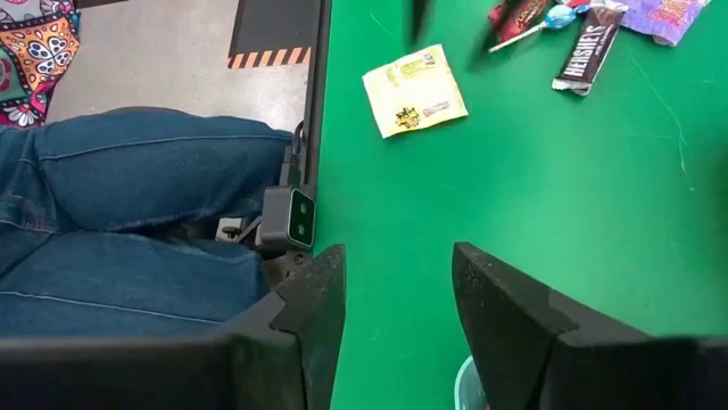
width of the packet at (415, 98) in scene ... 3 in
